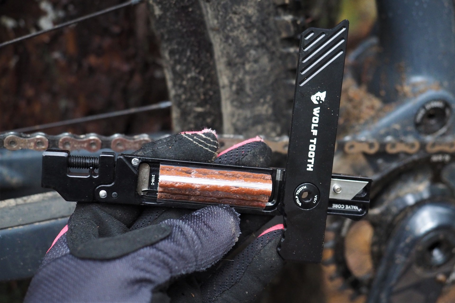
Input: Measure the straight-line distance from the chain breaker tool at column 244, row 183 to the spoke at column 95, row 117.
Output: 107 millimeters
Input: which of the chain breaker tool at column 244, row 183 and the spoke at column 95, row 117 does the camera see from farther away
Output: The spoke
